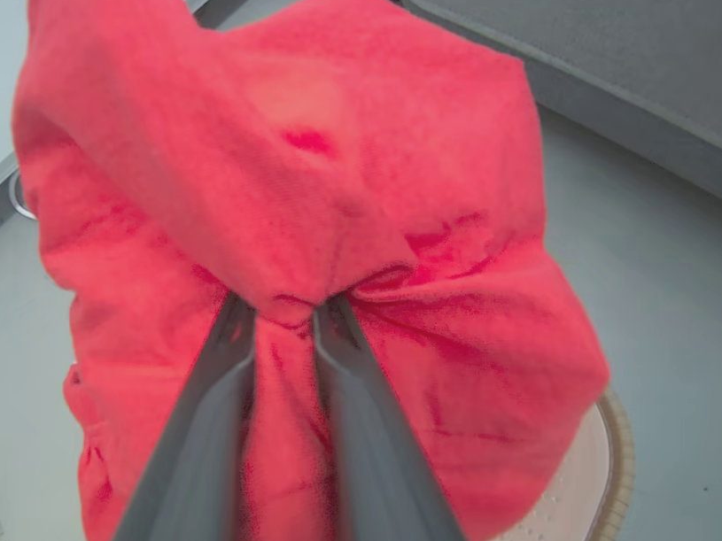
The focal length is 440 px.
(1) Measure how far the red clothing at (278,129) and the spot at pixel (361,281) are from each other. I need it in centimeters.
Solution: Straight line: 3.5 centimeters.
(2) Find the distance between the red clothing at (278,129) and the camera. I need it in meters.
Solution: 0.084 meters from the camera.
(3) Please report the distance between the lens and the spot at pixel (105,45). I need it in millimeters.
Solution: Approximately 72 millimeters.
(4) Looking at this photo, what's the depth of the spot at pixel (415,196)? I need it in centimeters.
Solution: Around 9.3 centimeters.
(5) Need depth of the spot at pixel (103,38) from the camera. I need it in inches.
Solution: Looks like 2.9 inches.
